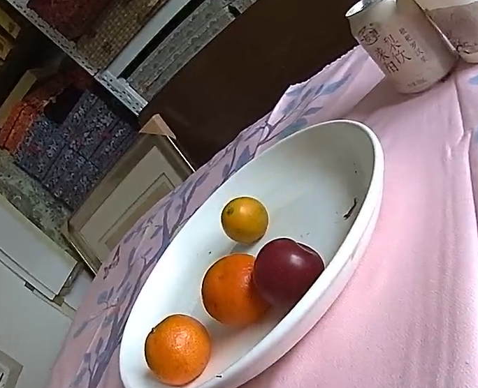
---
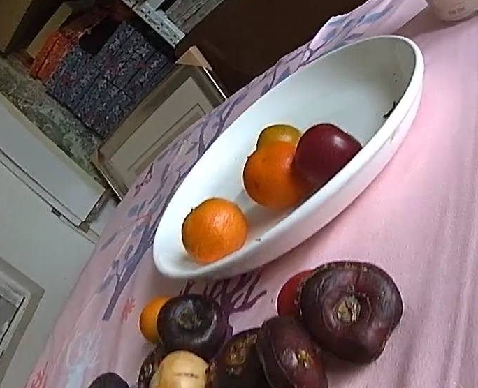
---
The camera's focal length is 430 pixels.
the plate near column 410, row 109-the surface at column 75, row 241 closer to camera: The plate near column 410, row 109
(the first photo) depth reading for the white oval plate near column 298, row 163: 377 mm
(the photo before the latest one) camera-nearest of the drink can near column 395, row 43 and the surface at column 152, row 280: The drink can near column 395, row 43
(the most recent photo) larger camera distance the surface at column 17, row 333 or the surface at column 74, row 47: The surface at column 74, row 47
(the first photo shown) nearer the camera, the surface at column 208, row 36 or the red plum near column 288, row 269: The red plum near column 288, row 269
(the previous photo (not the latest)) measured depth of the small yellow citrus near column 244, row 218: 335 mm
